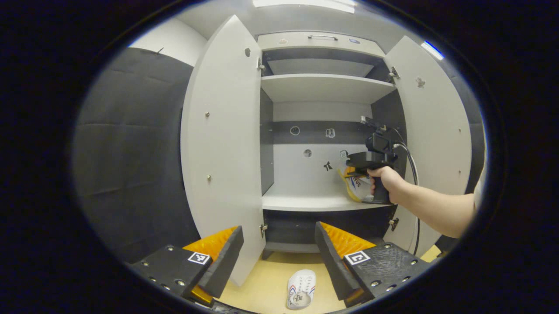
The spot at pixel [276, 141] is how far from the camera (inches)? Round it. 24 inches
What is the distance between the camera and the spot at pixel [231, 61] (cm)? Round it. 21 centimetres
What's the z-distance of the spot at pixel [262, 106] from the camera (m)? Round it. 0.45 metres
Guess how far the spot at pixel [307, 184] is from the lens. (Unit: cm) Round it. 60 centimetres
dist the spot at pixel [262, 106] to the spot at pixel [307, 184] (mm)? 414 millimetres
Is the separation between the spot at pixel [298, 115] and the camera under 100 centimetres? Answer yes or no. Yes
